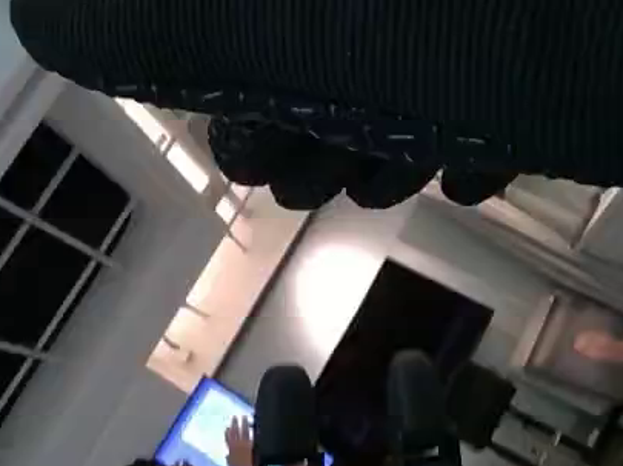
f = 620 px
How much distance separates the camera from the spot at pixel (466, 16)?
The depth is 6 cm.
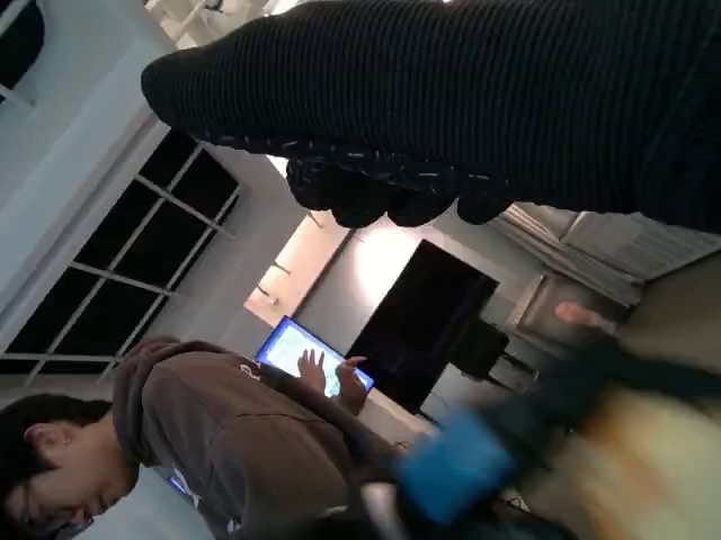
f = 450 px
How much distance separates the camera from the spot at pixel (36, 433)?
The depth is 67 cm.
